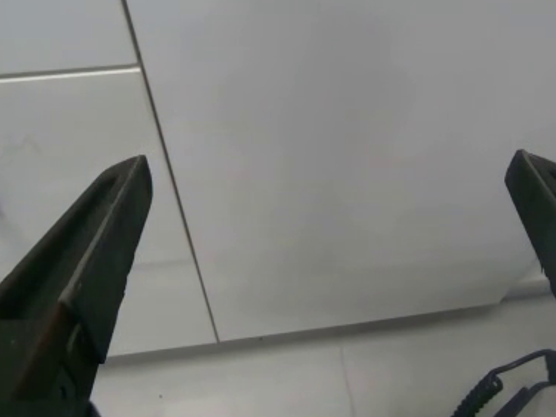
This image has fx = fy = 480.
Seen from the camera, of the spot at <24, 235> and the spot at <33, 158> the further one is the spot at <24, 235>.
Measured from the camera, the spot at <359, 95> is 13 inches away.
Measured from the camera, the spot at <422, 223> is 19 inches away.
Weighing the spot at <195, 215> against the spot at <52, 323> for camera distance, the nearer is the spot at <52, 323>.
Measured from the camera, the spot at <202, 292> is 21 inches away.
